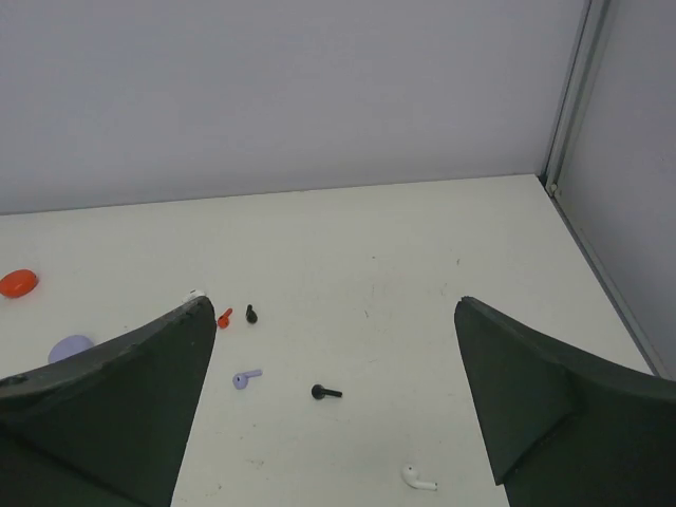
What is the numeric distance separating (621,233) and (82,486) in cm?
61.8

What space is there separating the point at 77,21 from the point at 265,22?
0.27 meters

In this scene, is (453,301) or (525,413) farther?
(453,301)

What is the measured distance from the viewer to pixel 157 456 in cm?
10.2

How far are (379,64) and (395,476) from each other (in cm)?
53.7

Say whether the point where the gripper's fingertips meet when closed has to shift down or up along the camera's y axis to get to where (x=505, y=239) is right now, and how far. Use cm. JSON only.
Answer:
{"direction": "up", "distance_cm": 4.2}

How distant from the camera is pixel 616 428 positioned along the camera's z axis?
2.54 inches

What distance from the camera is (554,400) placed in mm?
83

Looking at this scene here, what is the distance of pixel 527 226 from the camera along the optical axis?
23.59 inches

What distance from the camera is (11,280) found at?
613 millimetres

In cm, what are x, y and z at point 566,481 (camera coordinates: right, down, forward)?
(4.4, 4.4, 7.9)

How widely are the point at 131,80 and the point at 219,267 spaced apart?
1.067 feet

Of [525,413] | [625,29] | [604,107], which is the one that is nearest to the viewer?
[525,413]

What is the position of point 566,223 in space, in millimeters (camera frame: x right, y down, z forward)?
(356, -52, 640)

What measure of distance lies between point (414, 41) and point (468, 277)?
1.122 ft

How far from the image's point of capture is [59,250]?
68.3cm

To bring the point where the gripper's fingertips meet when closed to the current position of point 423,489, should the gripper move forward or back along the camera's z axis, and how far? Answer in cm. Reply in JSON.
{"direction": "forward", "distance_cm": 21.2}

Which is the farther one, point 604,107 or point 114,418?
point 604,107

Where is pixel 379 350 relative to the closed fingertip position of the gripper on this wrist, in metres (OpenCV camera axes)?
(0.048, 0.090, 0.324)

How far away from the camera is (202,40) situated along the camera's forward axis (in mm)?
590

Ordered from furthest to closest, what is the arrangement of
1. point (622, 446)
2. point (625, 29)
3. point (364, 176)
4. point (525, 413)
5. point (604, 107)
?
point (364, 176), point (604, 107), point (625, 29), point (525, 413), point (622, 446)

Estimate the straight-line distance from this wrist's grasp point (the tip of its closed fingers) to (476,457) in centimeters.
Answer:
31.0

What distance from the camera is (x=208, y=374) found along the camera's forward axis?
0.47 meters

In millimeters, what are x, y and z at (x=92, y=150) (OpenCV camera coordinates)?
(-435, -187, 716)

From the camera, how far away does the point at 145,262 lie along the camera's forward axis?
636 mm

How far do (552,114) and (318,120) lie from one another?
0.37 metres
